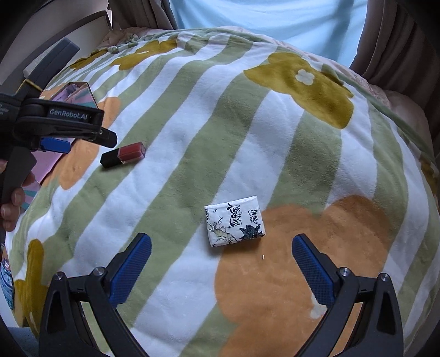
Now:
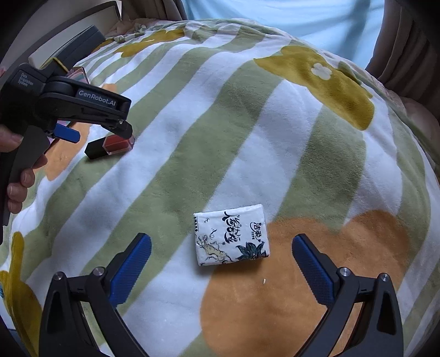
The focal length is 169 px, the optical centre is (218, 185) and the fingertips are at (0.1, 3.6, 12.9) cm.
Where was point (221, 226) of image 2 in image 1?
[227, 214]
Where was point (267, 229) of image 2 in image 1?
[262, 215]
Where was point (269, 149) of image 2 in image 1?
[260, 152]
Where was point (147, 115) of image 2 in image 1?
[154, 127]
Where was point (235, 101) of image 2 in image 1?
[229, 112]
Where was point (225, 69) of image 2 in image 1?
[219, 84]
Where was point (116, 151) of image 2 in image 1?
[130, 160]
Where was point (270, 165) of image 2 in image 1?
[261, 165]
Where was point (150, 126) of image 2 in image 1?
[158, 137]
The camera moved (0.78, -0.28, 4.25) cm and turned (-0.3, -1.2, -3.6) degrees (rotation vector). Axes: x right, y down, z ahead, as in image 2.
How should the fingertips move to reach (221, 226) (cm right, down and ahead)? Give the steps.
In image 1: (227, 214)
Lens distortion: too large to triangulate
Depth by eye ≈ 13.1 cm
Right of the camera = (x - centre x) * depth / focal length = (221 - 218) * 13.1 / 169 = 0.2 cm
Down from the camera = (y - centre y) * depth / focal length = (226 - 185) * 13.1 / 169 = 3.2 cm
Offset = (right, down, depth) - fingertips = (0.2, 3.2, 13.1) - (0.1, 3.6, 12.9) = (0.1, -0.4, 0.2) cm
Would the fingertips close on that exact spot? yes
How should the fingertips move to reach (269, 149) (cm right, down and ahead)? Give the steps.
In image 1: (260, 152)
Lens distortion: small
With the camera's turn undone = (260, 152) rotated by (0.3, 1.2, 3.6) degrees = (266, 154)
Disparity in y = 154 - 149 = 5 px, too small to triangulate
Depth by eye ≈ 16.2 cm
Right of the camera ≈ 5.2 cm
Down from the camera ≈ -3.6 cm
Offset = (right, down, depth) - fingertips = (5.2, -3.6, 16.2) - (0.1, 3.6, 12.9) = (5.1, -7.2, 3.3) cm
Would the fingertips close on that exact spot? no
